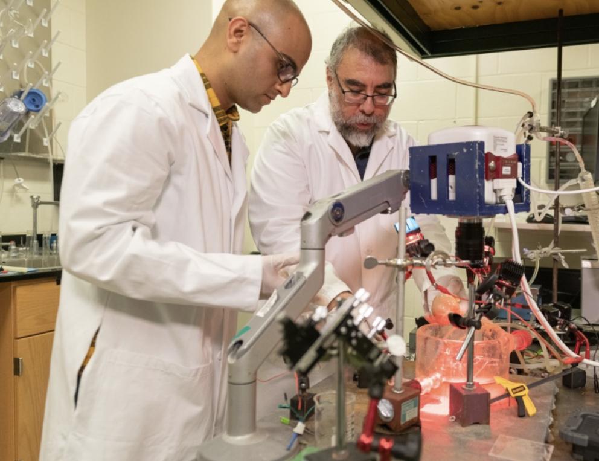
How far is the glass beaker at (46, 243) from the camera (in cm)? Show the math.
Edges: (46, 232), (45, 255)
True size: about 12.3 cm
Apparent size = sqrt((46 - 45)^2 + (255 - 232)^2) = 23 px
Focal length: about 520 px
Depth = focal length * true size / apparent size = 520 * 12.3 / 23 = 278.1 cm
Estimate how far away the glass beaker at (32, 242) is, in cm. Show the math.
Edges: (31, 230), (35, 256)
True size: about 13.6 cm
Apparent size = sqrt((35 - 31)^2 + (256 - 230)^2) = 26 px
Depth = focal length * true size / apparent size = 520 * 13.6 / 26 = 272.0 cm
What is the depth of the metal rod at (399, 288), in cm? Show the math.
Edges: (402, 206), (398, 391)
True size: about 31.4 cm
Apparent size = sqrt((402 - 398)^2 + (391 - 206)^2) = 185 px
Depth = focal length * true size / apparent size = 520 * 31.4 / 185 = 88.3 cm
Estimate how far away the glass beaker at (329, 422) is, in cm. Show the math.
Edges: (333, 390), (333, 446)
True size: about 8.6 cm
Apparent size = 446 - 390 = 56 px
Depth = focal length * true size / apparent size = 520 * 8.6 / 56 = 79.9 cm
